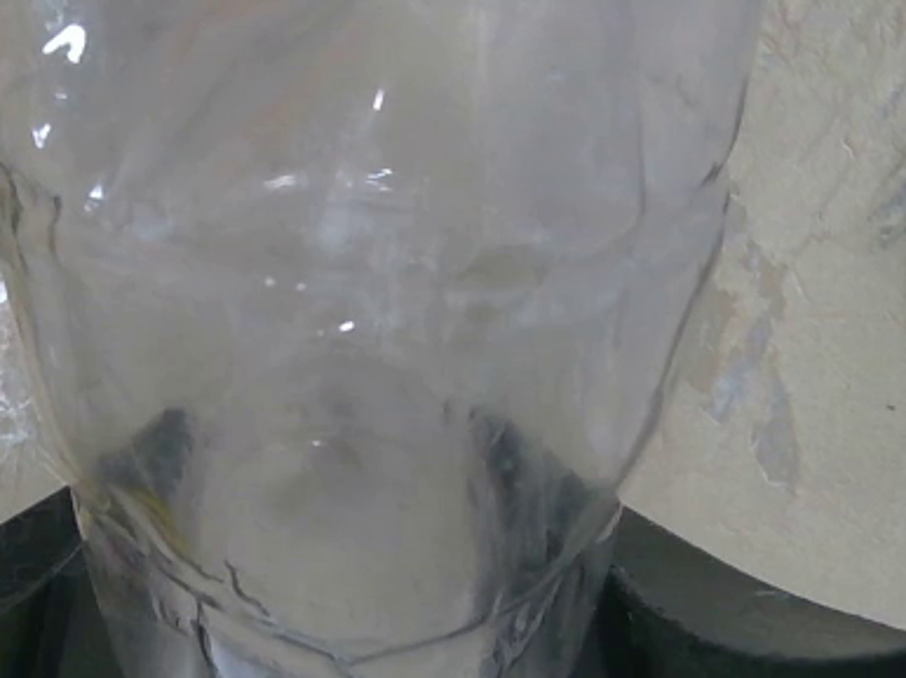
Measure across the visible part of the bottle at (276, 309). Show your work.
Actual span ≈ 18.6 cm
Opposite edges: (15, 309), (691, 309)
Apparent span = 691 - 15 = 676 px
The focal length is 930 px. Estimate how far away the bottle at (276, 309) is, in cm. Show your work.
Depth = focal length · actual span / apparent span = 930 · 18.6 / 676 = 25.6 cm
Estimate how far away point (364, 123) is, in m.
0.25
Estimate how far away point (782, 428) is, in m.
0.27
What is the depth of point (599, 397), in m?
0.26
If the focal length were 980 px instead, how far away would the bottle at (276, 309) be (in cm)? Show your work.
Depth = focal length · actual span / apparent span = 980 · 18.6 / 676 = 27.0 cm
